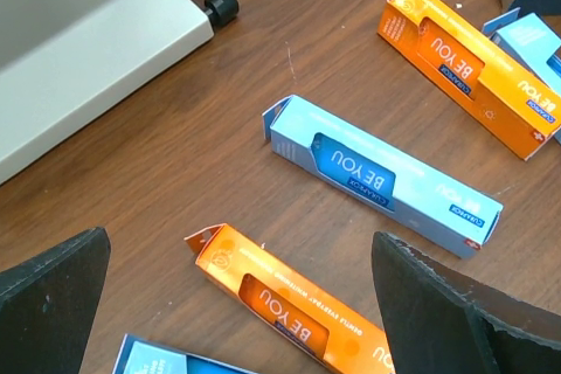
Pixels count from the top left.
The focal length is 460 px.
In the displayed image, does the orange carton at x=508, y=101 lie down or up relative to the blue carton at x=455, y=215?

up

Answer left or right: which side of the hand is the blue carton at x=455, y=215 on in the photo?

right

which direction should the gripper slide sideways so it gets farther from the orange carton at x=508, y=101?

left

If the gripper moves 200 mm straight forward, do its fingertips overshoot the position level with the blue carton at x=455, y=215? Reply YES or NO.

YES

